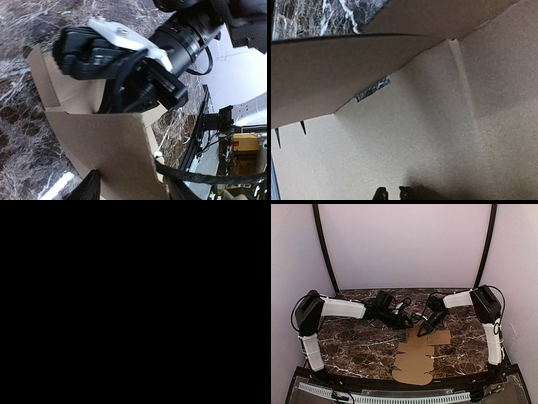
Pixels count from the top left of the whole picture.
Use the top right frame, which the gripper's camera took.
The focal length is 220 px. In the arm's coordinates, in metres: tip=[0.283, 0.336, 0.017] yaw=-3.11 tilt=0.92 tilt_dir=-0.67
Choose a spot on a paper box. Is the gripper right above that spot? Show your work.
Paper box: at (503, 123)
Spot straight below the gripper: (405, 192)
Offset right in the picture ≈ 0.046 m
Offset up in the picture ≈ 0.036 m
Picture right, in the arm's axes = (cos(yaw), sin(yaw)) = (cos(-3.11), sin(-3.11)) = (-1.000, -0.032)
Picture up, in the arm's axes = (-sin(yaw), cos(yaw)) = (0.032, -1.000)
Move = offset right × picture right + offset up × picture up = 0.046 × (-1.000, -0.032) + 0.036 × (0.032, -1.000) = (-0.045, -0.037) m
Target = tip + move = (0.283, 0.336) + (-0.045, -0.037) = (0.238, 0.299) m
Length of the move = √((-0.045)² + (-0.037)²) = 0.058 m
Lined up (within 0.02 m)? 0.058 ≥ 0.02, so no
